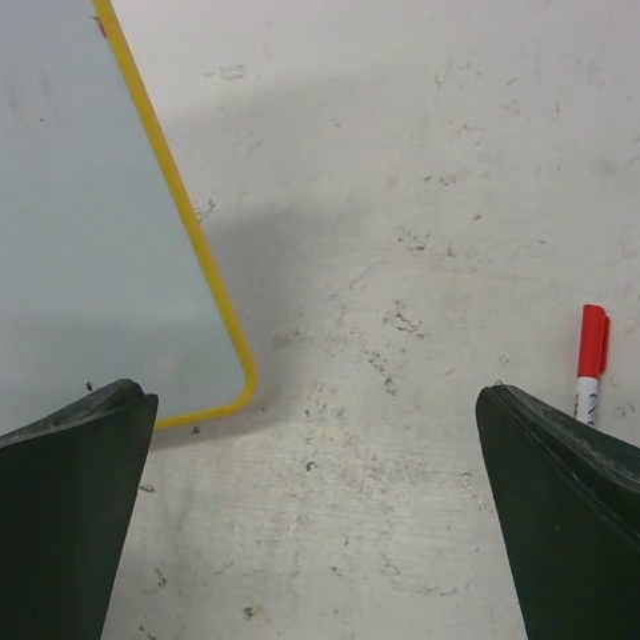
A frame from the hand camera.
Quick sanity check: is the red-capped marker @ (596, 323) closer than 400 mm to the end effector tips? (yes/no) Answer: yes
